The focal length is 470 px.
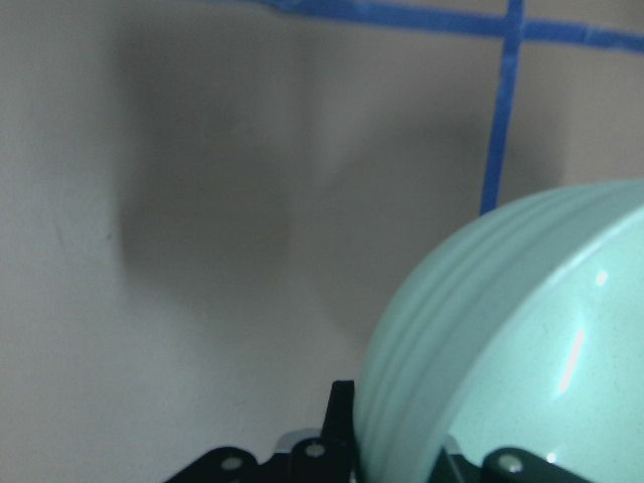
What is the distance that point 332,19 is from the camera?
0.196 m

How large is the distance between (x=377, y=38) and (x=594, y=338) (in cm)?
15.1

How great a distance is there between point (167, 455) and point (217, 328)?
0.230ft

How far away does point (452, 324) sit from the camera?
0.105 meters

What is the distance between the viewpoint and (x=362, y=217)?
22.5cm

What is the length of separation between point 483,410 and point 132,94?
18.0 centimetres

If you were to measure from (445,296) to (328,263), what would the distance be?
118 mm

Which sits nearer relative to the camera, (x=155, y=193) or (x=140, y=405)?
(x=155, y=193)

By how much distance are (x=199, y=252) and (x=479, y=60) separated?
0.511 feet

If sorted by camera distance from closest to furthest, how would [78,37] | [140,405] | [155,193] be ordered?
1. [78,37]
2. [155,193]
3. [140,405]

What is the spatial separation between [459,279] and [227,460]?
67 millimetres

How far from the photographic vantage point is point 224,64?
0.190 metres

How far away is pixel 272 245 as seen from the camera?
217 millimetres

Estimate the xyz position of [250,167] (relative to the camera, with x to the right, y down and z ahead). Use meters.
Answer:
(-0.035, -0.032, 0.204)

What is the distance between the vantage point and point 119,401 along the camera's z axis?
0.712 feet

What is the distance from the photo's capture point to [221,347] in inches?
8.82

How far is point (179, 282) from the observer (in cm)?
21.0

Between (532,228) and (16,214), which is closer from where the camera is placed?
(532,228)

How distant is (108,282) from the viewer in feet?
0.657

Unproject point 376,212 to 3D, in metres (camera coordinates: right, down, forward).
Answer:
(0.022, -0.013, 0.227)

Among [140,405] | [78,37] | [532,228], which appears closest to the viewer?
[532,228]

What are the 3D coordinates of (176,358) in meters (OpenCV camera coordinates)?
(-0.072, 0.055, 0.219)
